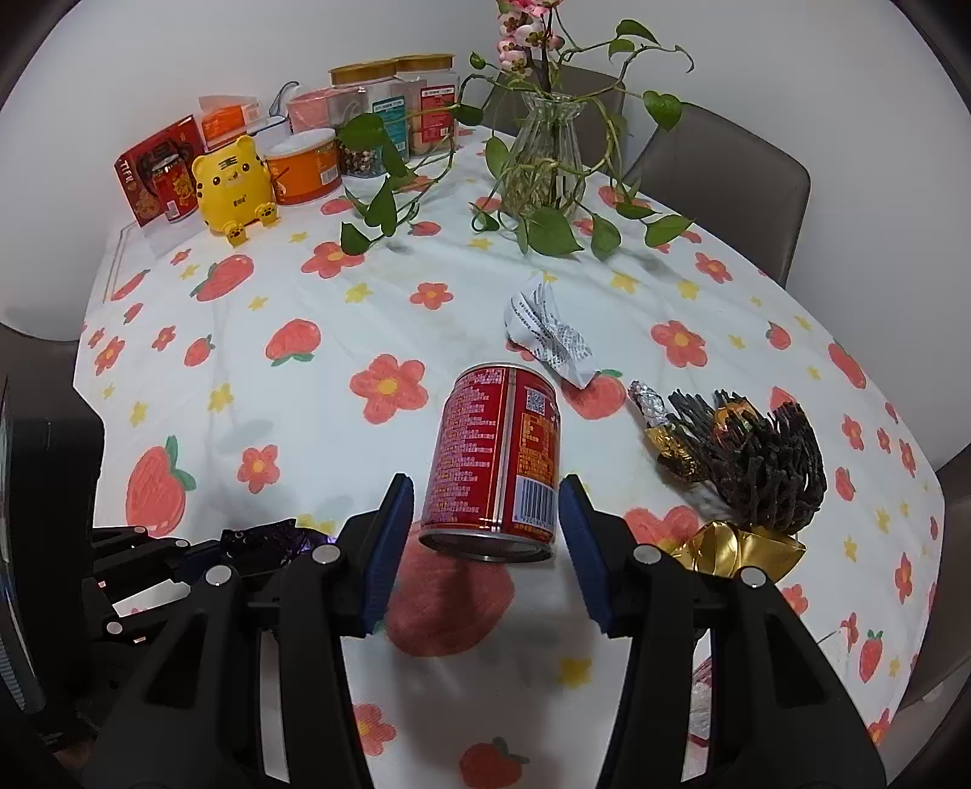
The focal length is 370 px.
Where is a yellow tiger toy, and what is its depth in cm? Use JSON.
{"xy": [233, 181], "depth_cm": 33.0}
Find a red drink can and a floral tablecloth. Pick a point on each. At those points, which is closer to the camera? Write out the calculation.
Red drink can: pixel (495, 460), depth ≈ 15.8 cm
Floral tablecloth: pixel (303, 388), depth ≈ 25.0 cm
Comparison: 15.8 < 25.0
Answer: red drink can
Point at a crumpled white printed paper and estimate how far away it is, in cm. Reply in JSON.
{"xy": [546, 331], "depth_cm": 25.5}
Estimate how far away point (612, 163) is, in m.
0.274
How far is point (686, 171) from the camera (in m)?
0.662
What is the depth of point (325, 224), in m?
0.379
